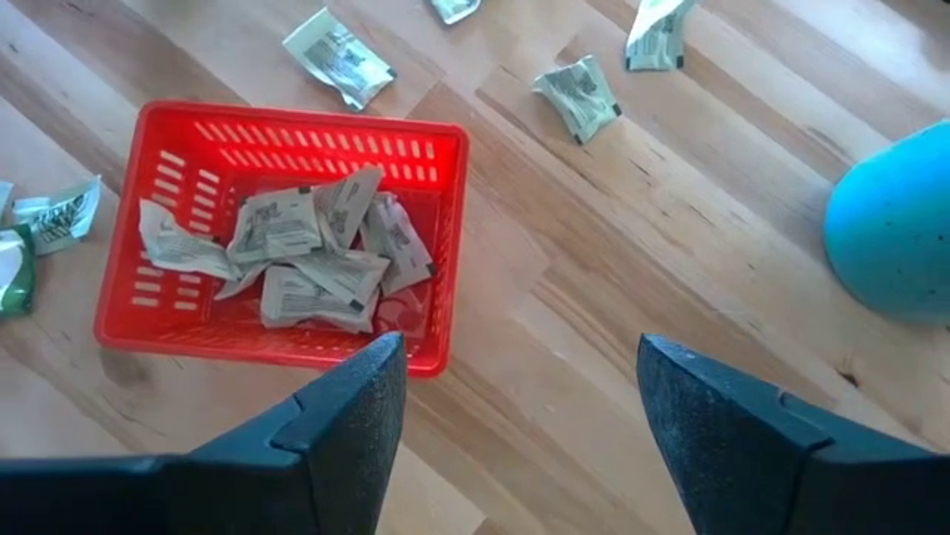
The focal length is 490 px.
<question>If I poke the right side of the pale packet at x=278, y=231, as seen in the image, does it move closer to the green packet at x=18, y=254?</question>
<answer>Yes</answer>
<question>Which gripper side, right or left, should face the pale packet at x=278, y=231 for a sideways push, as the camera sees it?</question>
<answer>Left</answer>
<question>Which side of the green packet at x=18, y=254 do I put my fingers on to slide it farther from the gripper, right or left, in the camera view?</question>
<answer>Right</answer>
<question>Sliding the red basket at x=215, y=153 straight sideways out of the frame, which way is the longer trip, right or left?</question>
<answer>Right</answer>
